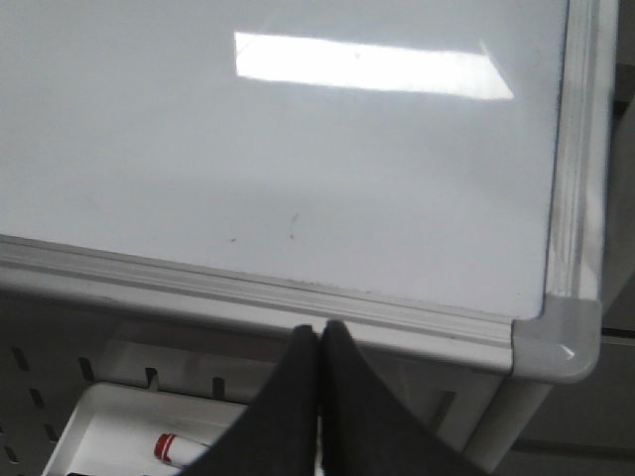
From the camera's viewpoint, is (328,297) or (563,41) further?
(563,41)

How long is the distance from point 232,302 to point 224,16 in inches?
4.55

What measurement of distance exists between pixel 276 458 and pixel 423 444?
20mm

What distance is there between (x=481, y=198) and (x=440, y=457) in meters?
0.142

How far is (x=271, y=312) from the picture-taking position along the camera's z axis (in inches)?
6.96

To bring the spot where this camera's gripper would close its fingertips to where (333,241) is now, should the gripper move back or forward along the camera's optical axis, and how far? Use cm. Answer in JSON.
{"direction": "forward", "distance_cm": 7.0}

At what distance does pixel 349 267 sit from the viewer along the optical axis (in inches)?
7.27

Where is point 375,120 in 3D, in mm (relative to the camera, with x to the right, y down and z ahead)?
(22, -43, 196)

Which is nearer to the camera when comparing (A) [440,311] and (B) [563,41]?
(A) [440,311]

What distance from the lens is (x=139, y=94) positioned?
0.194 m

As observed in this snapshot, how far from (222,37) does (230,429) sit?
0.167 meters

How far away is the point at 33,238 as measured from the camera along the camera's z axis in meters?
0.182

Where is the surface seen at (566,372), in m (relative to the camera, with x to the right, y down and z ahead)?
(0.085, 0.051, 0.171)

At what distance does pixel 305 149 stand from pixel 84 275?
94mm

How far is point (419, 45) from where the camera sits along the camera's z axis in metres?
0.200

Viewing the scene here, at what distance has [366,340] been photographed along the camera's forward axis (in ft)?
0.569

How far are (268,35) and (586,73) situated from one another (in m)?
0.130

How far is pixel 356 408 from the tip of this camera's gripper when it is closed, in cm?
4.0

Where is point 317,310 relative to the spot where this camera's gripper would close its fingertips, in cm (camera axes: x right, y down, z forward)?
(-0.2, -0.1, 6.0)

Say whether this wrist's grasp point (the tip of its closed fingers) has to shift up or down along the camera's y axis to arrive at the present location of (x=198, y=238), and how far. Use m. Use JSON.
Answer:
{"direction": "up", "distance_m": 0.028}

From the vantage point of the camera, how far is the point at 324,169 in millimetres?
192

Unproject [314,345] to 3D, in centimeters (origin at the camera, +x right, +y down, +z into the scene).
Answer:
(-0.2, 2.4, 10.0)

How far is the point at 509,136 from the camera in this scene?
0.195m

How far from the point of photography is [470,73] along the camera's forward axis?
0.652 ft
